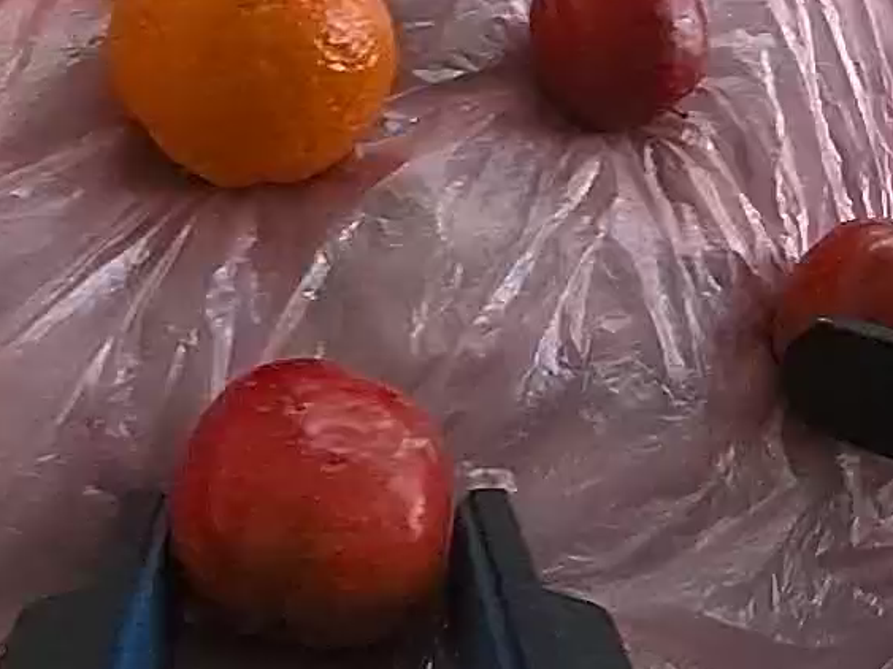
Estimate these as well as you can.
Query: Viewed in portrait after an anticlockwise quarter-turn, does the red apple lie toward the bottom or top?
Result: bottom
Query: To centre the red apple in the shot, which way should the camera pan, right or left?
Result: left
